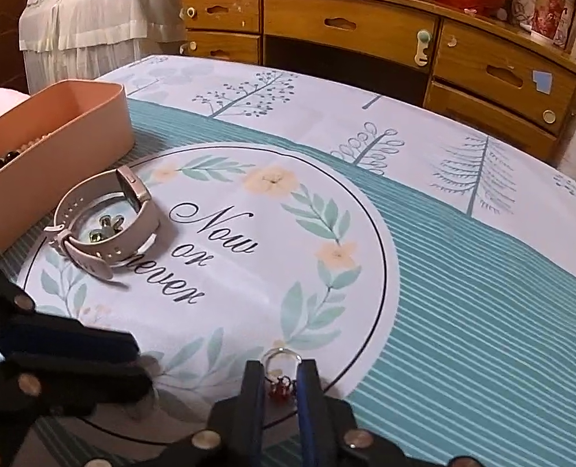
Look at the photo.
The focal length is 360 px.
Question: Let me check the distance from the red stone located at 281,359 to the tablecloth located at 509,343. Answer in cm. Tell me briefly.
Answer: ~10.6 cm

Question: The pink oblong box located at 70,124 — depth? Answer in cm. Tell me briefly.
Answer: I'd say 18.5 cm.

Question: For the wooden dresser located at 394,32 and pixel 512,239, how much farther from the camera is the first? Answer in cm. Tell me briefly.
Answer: 53.5 cm farther.

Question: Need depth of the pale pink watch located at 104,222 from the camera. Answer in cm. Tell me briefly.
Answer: Roughly 16.1 cm from the viewpoint.

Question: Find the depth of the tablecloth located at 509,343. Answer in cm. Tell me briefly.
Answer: 13.5 cm or so.

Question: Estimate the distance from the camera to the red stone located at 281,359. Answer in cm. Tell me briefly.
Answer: 13.1 cm.

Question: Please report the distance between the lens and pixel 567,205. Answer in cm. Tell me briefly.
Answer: Its depth is about 21.9 cm.

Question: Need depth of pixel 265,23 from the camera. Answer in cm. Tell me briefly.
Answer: Approximately 89.3 cm.

